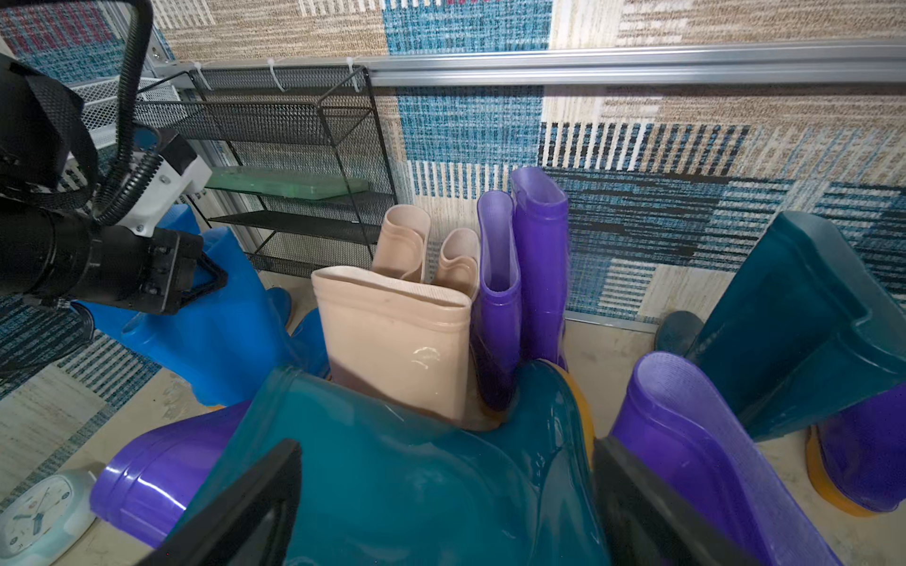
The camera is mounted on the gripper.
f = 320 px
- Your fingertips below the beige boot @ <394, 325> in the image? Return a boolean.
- True.
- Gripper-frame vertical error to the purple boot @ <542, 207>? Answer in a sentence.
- Shift 1.4 centimetres up to line up.
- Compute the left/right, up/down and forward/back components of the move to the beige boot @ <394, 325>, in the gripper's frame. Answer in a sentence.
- It's 4.6 centimetres left, 6.1 centimetres down and 15.8 centimetres forward in the gripper's frame.
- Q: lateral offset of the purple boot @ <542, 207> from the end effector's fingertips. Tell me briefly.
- For the purple boot @ <542, 207>: 8.4 centimetres right.
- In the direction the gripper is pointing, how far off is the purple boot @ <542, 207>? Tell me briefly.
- 22.5 centimetres forward.
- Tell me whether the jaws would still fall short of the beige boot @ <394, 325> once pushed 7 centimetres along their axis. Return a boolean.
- true
